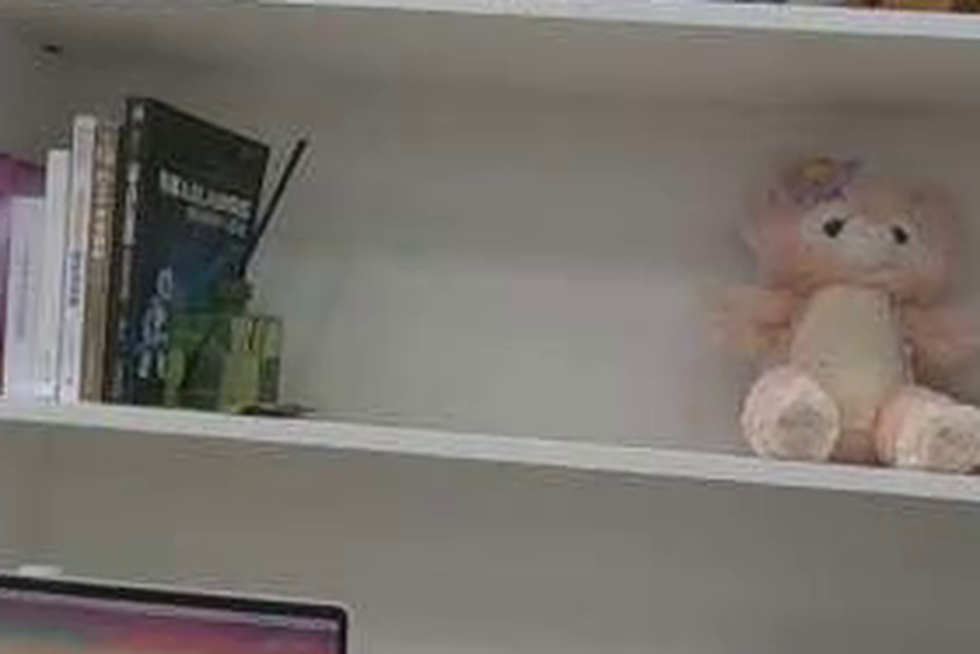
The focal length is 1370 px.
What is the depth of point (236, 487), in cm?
133.8
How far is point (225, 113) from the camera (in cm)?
131.7
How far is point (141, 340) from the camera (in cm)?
116.4
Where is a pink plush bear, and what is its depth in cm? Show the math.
Pixel: (852, 330)
Edges: (726, 314), (960, 314)
Size in the image = 960 - 726 = 234 px
True size: about 20.0 cm
Depth = focal length * true size / size in the image = 1370 * 20.0 / 234 = 117.1 cm
